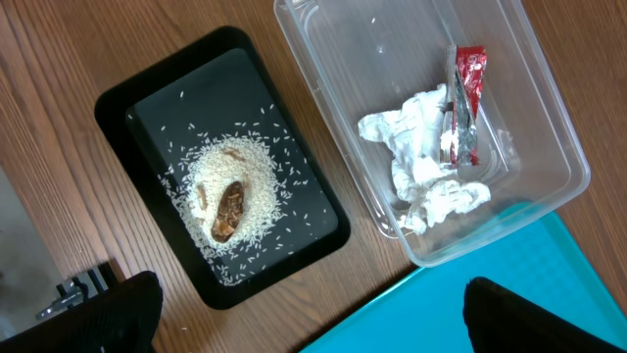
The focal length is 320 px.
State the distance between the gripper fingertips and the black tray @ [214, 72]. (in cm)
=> 33.5 cm away.
